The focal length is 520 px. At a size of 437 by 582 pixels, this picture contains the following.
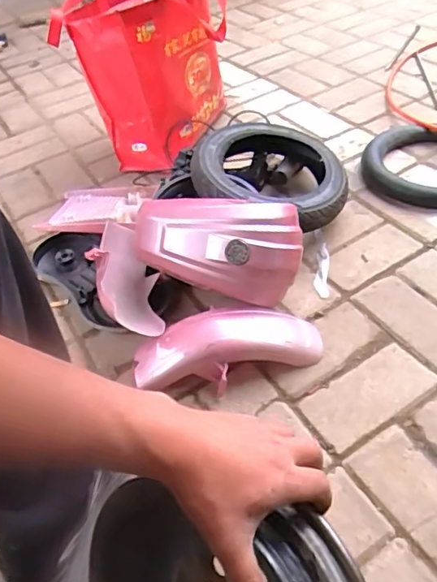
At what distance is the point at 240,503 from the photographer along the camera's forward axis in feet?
1.146

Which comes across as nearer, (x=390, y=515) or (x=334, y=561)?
(x=334, y=561)

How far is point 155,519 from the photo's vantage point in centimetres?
49.5

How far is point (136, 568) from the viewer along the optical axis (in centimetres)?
51.3

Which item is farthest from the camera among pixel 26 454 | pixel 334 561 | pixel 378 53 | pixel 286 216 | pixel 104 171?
pixel 378 53

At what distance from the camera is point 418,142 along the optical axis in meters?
1.112

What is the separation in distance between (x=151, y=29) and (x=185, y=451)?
0.876m

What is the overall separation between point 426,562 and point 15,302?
1.653 ft

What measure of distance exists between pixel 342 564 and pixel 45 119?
1376 mm

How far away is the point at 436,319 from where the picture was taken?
79.4 centimetres

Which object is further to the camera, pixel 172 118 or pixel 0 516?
pixel 172 118

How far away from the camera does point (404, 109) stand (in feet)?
4.061

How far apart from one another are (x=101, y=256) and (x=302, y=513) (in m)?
0.533

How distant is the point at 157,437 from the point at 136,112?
0.897 metres

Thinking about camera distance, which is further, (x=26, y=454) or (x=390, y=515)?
(x=390, y=515)

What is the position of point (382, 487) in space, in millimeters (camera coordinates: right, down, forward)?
(197, 233, 647)

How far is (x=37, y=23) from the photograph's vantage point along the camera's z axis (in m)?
1.933

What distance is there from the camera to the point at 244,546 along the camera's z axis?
0.348 meters

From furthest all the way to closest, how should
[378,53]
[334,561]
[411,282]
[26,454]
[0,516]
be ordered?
1. [378,53]
2. [411,282]
3. [0,516]
4. [334,561]
5. [26,454]

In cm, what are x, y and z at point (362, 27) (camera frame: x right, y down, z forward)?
(46.3, -84.6, 160.5)

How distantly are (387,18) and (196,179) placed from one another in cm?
115.8

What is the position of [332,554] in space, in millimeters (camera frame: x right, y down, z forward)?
(84, 192, 403)

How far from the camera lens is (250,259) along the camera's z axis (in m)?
0.731
